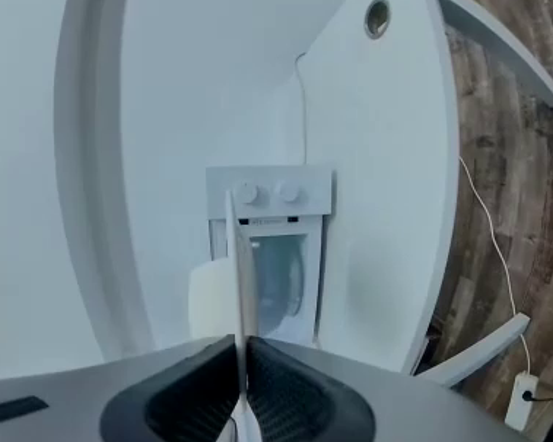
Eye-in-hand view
Depth of the surface at (x=310, y=239) from the viewer in cm? No need to be exact. -> 49 cm
Which is further into the scene, the surface at (x=311, y=185) or the surface at (x=155, y=241)? -> The surface at (x=155, y=241)
Depth reading at the surface at (x=115, y=209) in cm? No need to be exact. -> 66 cm
What depth does the camera see the surface at (x=53, y=200) at in cm? No need to be exact. -> 46 cm
Range to the surface at (x=164, y=57) in cm? No need to be exact. -> 59 cm
What's the depth of the surface at (x=385, y=293) in this frame in cm? No need to be exact. -> 31 cm
How far is the surface at (x=115, y=209) located from the surface at (x=311, y=185) in cm? No need to be exact. -> 67 cm
